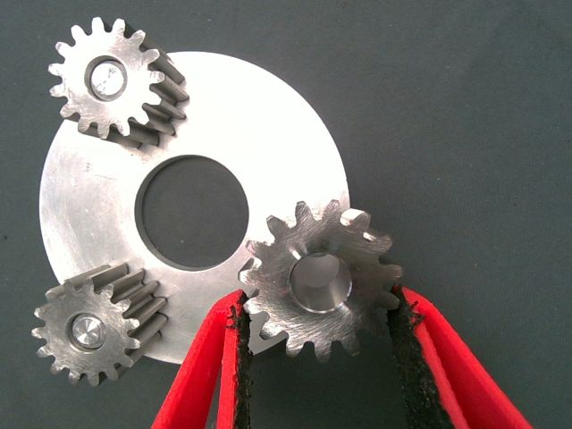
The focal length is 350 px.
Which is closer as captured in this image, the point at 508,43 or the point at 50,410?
the point at 508,43

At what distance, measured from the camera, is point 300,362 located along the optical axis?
0.158 m

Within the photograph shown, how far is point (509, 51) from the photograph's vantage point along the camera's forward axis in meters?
0.141

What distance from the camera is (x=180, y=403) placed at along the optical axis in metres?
0.064

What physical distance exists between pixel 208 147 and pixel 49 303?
0.084 m

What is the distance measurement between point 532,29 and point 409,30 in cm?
5.0

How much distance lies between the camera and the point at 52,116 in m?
0.150

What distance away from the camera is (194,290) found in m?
0.150

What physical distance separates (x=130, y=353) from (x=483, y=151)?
0.163 meters

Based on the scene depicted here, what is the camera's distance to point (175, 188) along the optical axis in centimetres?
15.1

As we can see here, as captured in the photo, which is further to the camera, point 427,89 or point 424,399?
point 427,89

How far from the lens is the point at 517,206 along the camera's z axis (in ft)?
0.483

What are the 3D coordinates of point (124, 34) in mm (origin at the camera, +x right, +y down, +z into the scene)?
(-57, -65, 119)

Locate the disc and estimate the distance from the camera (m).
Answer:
(267, 134), 0.143 m

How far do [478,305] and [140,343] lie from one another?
14.2 cm

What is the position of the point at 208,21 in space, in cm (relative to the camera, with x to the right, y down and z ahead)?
(-3.4, -8.4, 14.5)

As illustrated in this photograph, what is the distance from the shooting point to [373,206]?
0.149 meters

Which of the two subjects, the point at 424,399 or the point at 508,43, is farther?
the point at 508,43
